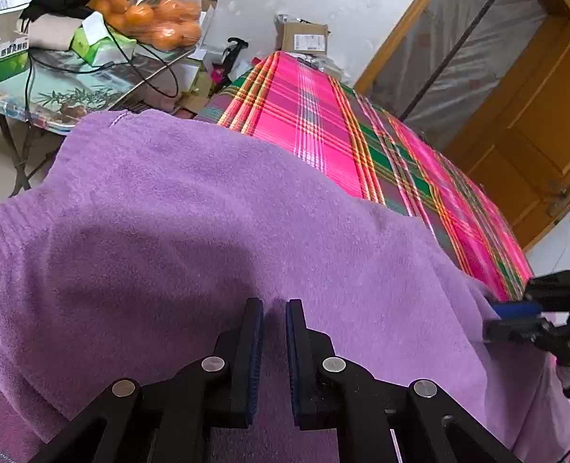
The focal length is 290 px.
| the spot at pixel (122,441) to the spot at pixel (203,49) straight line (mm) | 1513 |
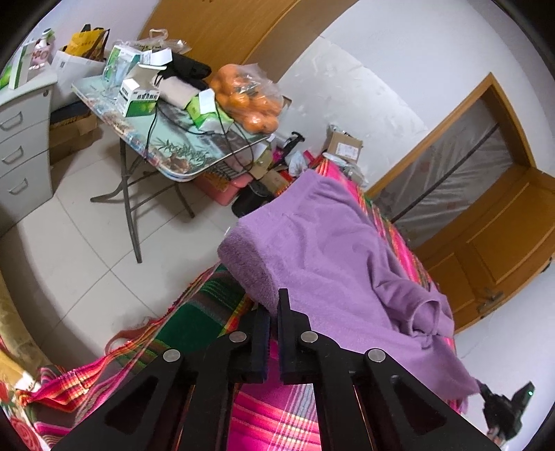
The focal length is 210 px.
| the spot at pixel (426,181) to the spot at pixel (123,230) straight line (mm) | 2057 |
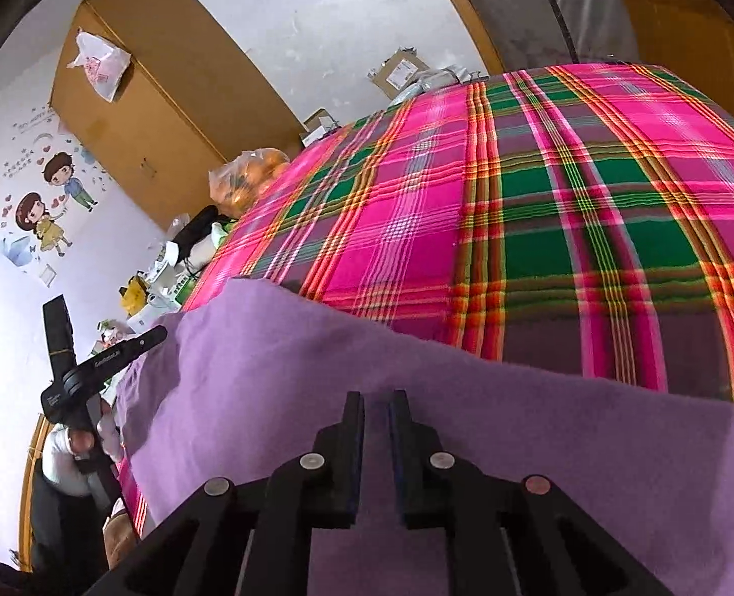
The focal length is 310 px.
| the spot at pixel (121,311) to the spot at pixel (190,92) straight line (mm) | 1203 |
